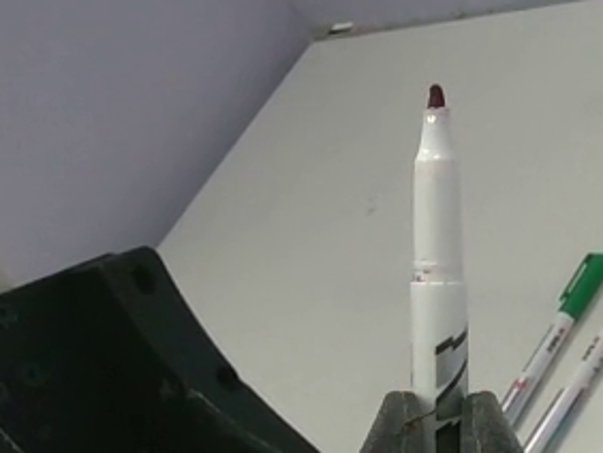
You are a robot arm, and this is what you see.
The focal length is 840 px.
- The spot at 176,197 closer than the spot at 390,251?
- nope
- the depth at the spot at 189,407? Give it in cm. Tell me briefly.
- It's roughly 20.1 centimeters from the lens.
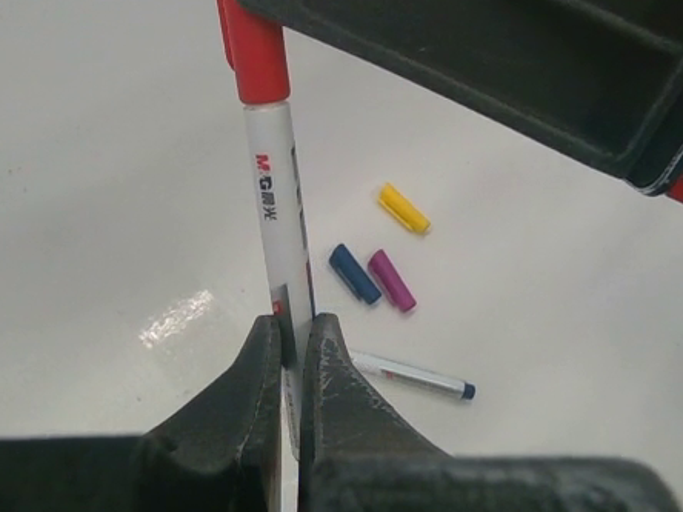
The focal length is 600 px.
- The spot at 266,425 closer than the spot at 585,94?
- yep
- the depth at the spot at 283,143? Give it in cm. Tell me briefly.
- It's roughly 12.4 centimeters from the lens.
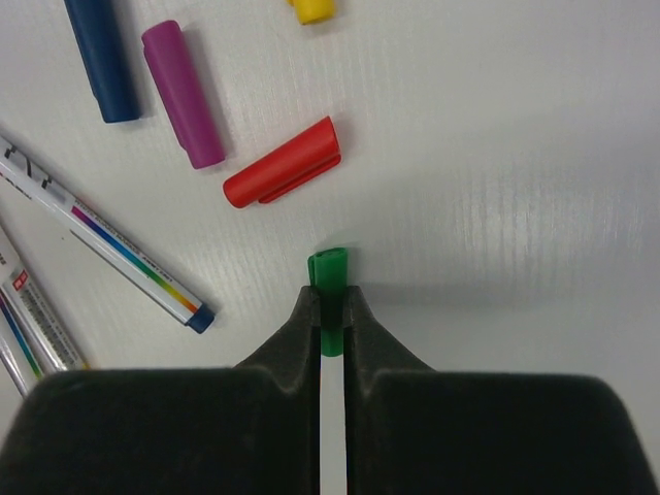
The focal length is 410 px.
- the depth at the spot at 584,324? Give it in cm. Tell me briefly.
- It's roughly 14.6 centimeters from the lens.
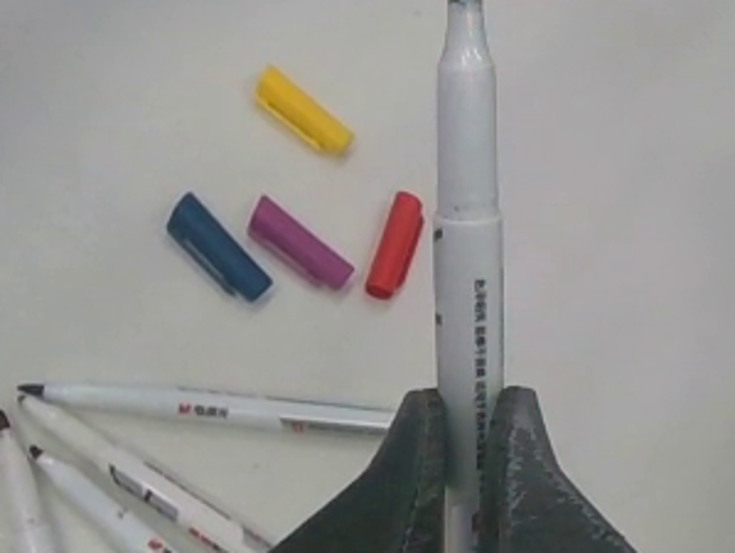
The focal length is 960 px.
- the depth at the spot at 615,232? Give it in cm. Tell me briefly.
- It's roughly 40.7 centimeters from the lens.
